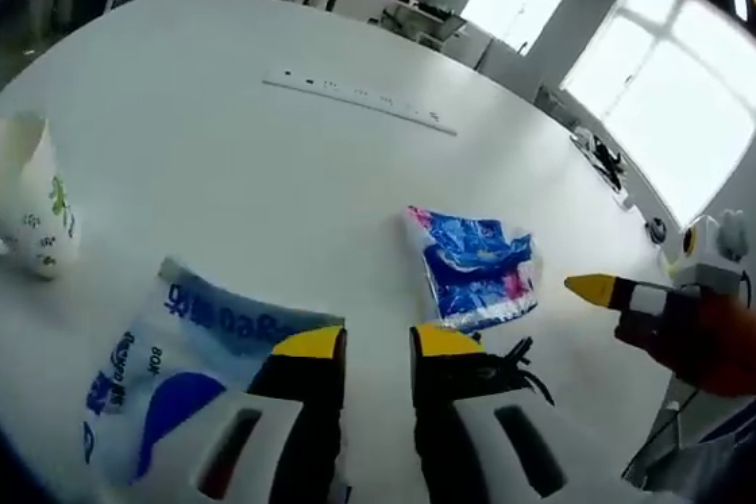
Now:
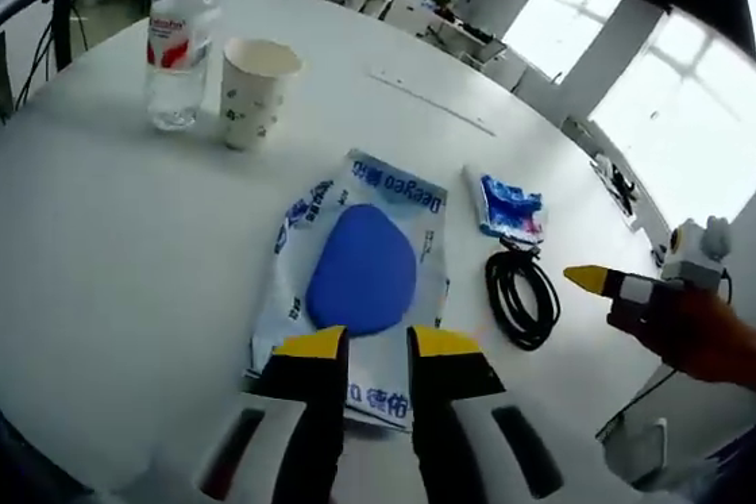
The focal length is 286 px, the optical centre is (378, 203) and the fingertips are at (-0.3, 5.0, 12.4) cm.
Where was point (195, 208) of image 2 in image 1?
out of view
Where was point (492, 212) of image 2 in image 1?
[447, 297]
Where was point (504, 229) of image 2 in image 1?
[469, 316]
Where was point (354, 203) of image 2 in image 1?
[171, 370]
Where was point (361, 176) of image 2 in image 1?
[182, 312]
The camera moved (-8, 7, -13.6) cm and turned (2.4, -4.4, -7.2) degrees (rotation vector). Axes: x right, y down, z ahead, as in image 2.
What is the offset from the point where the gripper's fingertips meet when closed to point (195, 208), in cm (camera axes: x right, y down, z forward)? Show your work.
Match in image 1: out of view, so can't triangulate
Estimated depth ≈ 17.3 cm
Right of the camera ≈ -13.1 cm
Down from the camera ≈ 0.4 cm
From the fingertips = (right, down, depth) − fingertips = (-13.1, 0.4, 17.3) − (-0.3, 5.0, 12.4) = (-12.8, -4.6, 4.9) cm
Is that point where the fingertips would close? no
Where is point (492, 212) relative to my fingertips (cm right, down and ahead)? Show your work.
Match in image 1: (447, 297)
Lens distortion: small
With the camera's turn undone = (447, 297) rotated by (-2.4, 4.4, 7.2) degrees = (458, 322)
Parallax in y = 322 − 212 = 110 px
Pixels from centre = 322 − 203 = 119 px
Depth = (focal length × move down − pixels from centre × move ahead) ÷ parallax = (286 × 7 − 119 × (-13.6)) ÷ 110 = (2002 − (-1618.4)) ÷ 110 = 3620.4 ÷ 110 = 32.9 cm
Right of the camera ≈ 13.8 cm
Down from the camera ≈ 1.1 cm
From the fingertips = (right, down, depth) − fingertips = (13.8, 1.1, 32.9) − (-0.3, 5.0, 12.4) = (14.1, -3.9, 20.5) cm
Is that point where the fingertips would close? no
